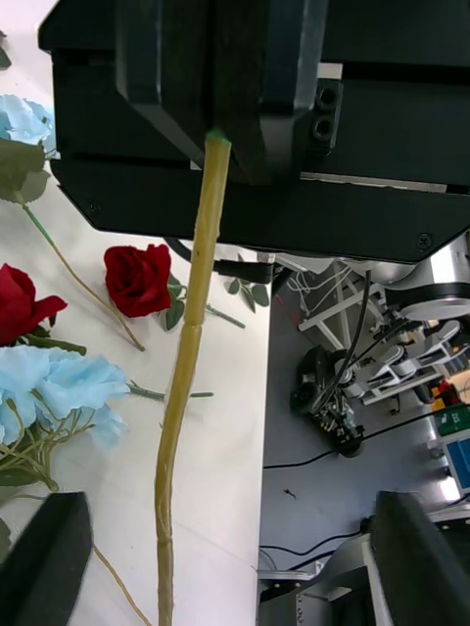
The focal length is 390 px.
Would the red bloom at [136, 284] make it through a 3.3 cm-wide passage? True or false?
false
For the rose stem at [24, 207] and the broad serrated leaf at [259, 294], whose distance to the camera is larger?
the broad serrated leaf
